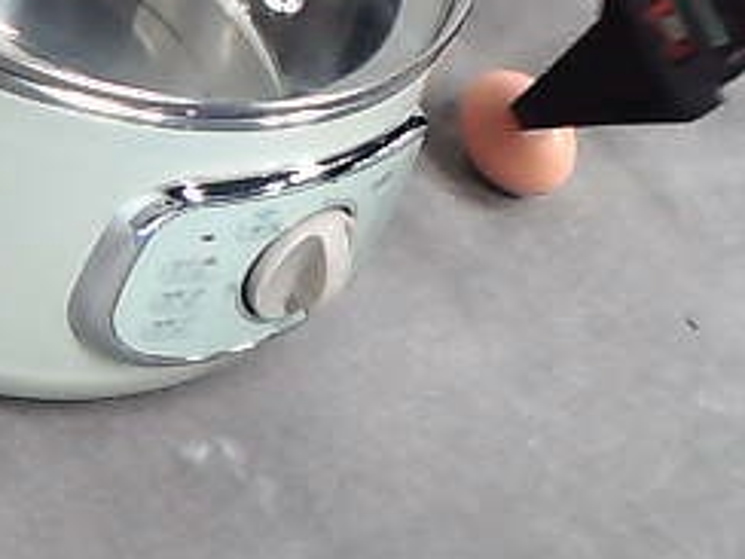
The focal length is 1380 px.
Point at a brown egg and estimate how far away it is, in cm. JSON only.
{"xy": [520, 160], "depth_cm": 57.6}
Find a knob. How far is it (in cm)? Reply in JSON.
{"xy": [303, 267], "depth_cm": 39.5}
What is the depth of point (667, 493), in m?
0.516
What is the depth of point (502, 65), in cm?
65.0
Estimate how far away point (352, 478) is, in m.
0.468
